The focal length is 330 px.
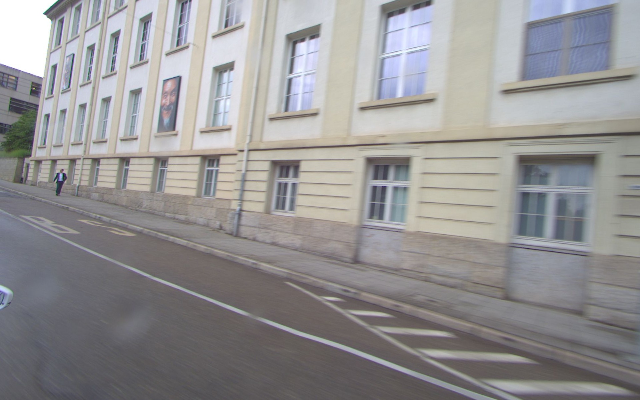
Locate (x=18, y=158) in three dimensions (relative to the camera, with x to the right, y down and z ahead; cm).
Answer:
(-3161, -508, 3434)

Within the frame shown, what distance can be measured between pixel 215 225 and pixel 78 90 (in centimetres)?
2252

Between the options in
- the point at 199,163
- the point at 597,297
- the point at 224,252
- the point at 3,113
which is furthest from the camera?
the point at 3,113

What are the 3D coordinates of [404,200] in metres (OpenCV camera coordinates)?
(2.47, -0.25, 9.83)

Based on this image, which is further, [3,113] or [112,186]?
[3,113]

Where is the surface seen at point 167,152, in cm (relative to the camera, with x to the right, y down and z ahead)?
(-841, -297, 1793)

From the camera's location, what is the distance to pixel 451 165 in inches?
337

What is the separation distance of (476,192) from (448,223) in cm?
99

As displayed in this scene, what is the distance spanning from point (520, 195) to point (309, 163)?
250 inches

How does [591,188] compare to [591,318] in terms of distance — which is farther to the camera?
[591,188]

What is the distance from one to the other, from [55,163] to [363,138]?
3142cm

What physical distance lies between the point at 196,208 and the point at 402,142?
35.2ft

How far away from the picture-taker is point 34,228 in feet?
30.3

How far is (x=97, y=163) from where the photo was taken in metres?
24.3

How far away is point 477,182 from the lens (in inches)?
322

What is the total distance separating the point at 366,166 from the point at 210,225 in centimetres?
838

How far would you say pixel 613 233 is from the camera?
21.7 feet

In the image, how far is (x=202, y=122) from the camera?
16625 millimetres

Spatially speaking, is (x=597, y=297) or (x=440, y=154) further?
(x=440, y=154)

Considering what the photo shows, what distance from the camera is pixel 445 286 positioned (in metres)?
8.26

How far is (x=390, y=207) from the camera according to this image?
994 centimetres

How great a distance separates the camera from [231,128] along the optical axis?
15.1m

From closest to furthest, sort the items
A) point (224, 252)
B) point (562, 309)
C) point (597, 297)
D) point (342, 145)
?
1. point (597, 297)
2. point (562, 309)
3. point (224, 252)
4. point (342, 145)
